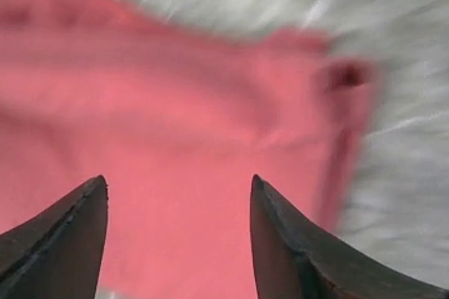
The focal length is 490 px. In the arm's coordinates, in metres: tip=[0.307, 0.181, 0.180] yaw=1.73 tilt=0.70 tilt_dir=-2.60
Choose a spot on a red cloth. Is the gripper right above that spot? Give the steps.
Red cloth: at (63, 86)
Spot straight below the gripper: (249, 117)
Error right in the picture: about -0.102 m
Error up in the picture: about 0.012 m
Picture right, in the arm's axes = (cos(yaw), sin(yaw)) = (cos(1.73), sin(1.73)) = (-0.159, 0.987)
Picture up, in the arm's axes = (-sin(yaw), cos(yaw)) = (-0.987, -0.159)
Move = error right * picture right + error up * picture up = -0.102 * (-0.159, 0.987) + 0.012 * (-0.987, -0.159) = (0.004, -0.103) m
Target = tip + move = (0.307, 0.181) + (0.004, -0.103) = (0.311, 0.078) m
Length of the move = sqrt(0.004^2 + (-0.103)^2) = 0.103 m
Lined up (within 0.02 m)? 0.103 >= 0.02, so no
